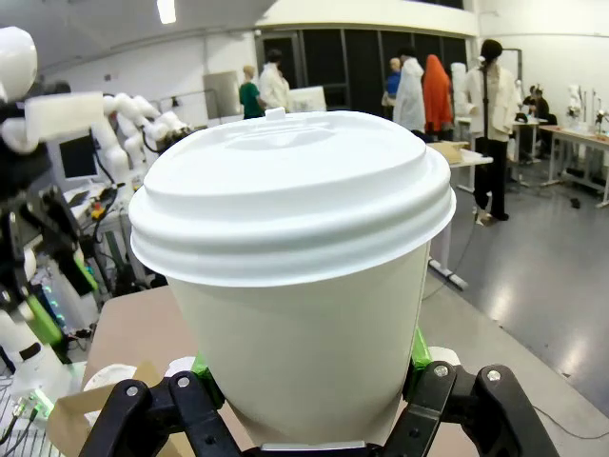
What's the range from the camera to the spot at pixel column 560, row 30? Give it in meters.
4.11
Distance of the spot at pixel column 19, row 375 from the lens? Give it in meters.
0.55
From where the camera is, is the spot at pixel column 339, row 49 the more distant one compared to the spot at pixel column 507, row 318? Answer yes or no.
Yes
